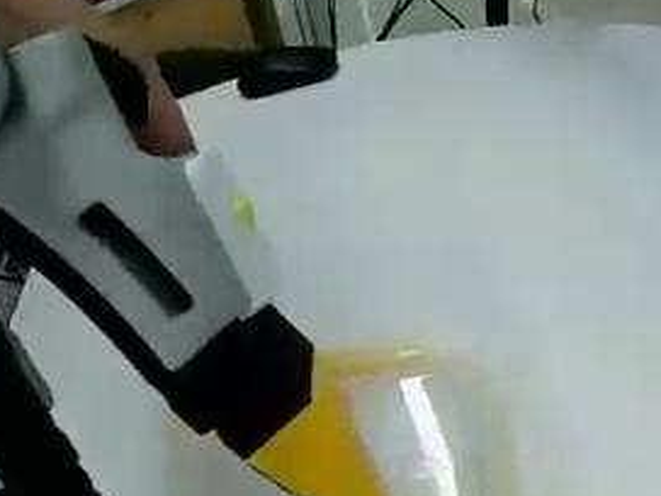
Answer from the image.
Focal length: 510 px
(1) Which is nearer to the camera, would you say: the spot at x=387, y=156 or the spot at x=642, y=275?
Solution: The spot at x=642, y=275
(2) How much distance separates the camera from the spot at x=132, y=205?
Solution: 8.6 cm
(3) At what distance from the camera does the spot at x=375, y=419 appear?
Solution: 22.6 cm
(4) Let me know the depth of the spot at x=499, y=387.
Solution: 22.1 cm
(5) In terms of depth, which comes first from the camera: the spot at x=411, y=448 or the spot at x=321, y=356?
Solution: The spot at x=411, y=448
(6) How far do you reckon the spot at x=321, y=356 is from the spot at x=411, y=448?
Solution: 7.0 cm
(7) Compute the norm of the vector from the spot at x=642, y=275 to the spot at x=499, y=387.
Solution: 11.0 cm
